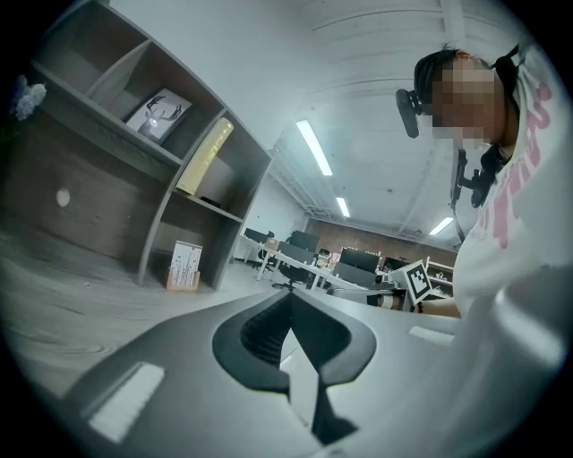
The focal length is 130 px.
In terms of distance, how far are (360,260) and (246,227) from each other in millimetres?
2853

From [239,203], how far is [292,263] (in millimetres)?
2150

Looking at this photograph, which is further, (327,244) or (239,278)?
(327,244)

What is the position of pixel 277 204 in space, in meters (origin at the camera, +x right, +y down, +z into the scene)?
(-0.312, -0.685, 4.378)

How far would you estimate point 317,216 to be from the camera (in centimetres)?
548.7

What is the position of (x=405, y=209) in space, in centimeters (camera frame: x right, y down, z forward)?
(309.0, -40.8, 289.6)

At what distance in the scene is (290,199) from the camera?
480.1 cm

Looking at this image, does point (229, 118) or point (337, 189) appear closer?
point (229, 118)

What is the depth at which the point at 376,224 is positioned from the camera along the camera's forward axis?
423.3 cm

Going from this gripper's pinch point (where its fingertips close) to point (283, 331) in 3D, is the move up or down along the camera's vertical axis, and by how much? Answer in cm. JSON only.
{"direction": "down", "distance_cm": 3.1}

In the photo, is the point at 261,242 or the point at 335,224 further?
the point at 335,224

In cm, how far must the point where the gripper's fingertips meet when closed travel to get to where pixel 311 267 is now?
229.7

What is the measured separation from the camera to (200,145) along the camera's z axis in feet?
0.934

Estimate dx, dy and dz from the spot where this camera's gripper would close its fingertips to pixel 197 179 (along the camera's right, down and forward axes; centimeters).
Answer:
(-23.1, -16.7, 18.0)

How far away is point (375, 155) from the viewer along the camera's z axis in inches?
76.42

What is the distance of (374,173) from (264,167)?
8.973 feet

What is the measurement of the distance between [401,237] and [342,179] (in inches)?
122.37

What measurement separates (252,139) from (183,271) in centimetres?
49.0

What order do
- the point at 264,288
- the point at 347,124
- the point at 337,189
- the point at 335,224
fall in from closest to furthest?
1. the point at 347,124
2. the point at 264,288
3. the point at 337,189
4. the point at 335,224

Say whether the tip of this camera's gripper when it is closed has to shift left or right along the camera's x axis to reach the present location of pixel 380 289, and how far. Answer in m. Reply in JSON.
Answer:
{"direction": "right", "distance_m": 0.165}

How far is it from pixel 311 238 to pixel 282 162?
1870mm

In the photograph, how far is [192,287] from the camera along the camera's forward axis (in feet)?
1.183

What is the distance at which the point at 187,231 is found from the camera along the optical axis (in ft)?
1.420

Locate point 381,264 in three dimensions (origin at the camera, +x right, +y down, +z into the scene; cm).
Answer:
(316.4, 131.7, 392.3)

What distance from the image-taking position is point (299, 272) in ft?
8.929

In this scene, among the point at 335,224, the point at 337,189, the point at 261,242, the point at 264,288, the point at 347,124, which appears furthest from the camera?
the point at 335,224

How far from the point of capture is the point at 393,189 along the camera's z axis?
2474 millimetres
